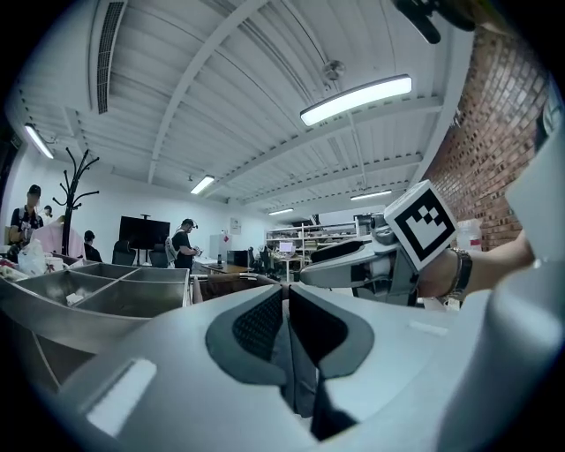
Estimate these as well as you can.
Let me know the depth of the spot at x=244, y=294. Answer in a sentence.

The distance between the lens and the spot at x=244, y=294 is 0.08m.

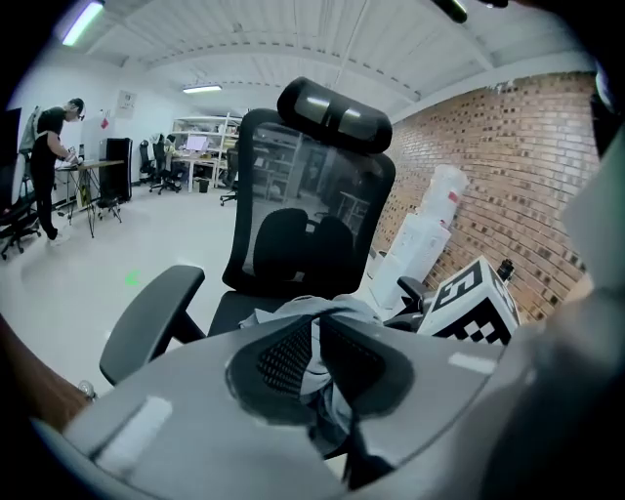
Let me know the depth of the spot at x=311, y=191. Answer in a sentence.

The distance between the lens and the spot at x=311, y=191 is 0.46m.

